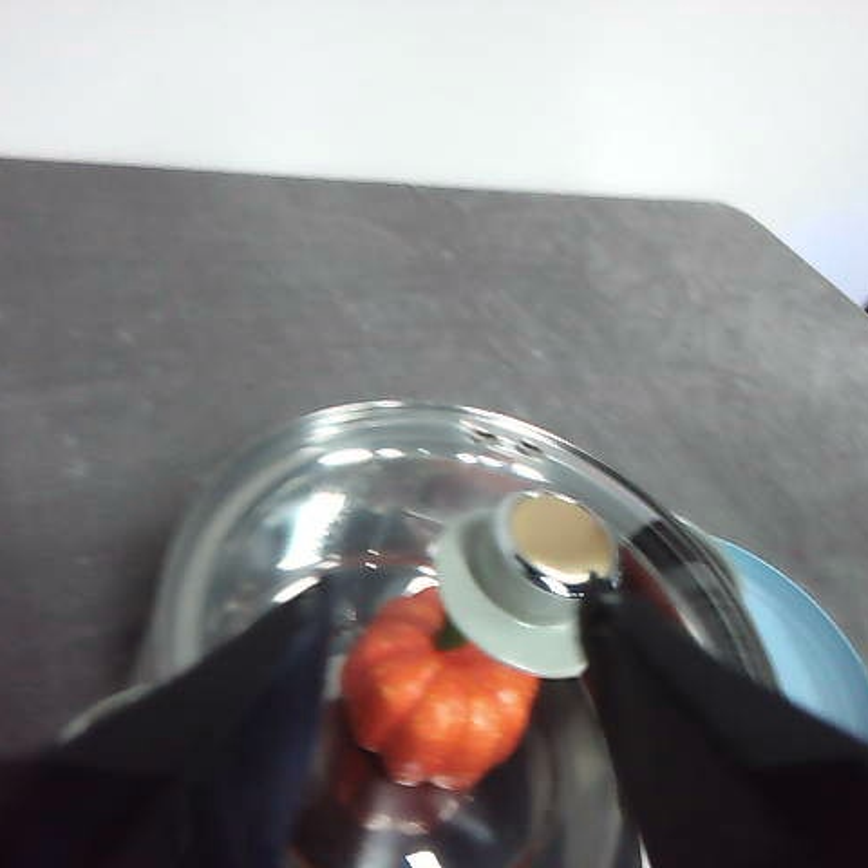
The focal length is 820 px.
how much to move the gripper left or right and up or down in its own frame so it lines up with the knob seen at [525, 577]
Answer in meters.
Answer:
0.021 m right; 0.062 m down
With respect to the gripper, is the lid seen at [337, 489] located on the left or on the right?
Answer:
left
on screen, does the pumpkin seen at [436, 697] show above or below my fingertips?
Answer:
below
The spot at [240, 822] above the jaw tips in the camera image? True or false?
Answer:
false
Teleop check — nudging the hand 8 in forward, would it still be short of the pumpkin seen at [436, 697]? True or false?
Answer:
false
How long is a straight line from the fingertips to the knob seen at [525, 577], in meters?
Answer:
approx. 0.130 m
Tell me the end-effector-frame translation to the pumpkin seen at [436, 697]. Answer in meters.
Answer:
0.008 m left; 0.125 m down; 0.135 m forward
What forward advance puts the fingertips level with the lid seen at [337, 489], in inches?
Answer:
approx. 8.2 in
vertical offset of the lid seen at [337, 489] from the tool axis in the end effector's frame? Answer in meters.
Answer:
0.074 m down
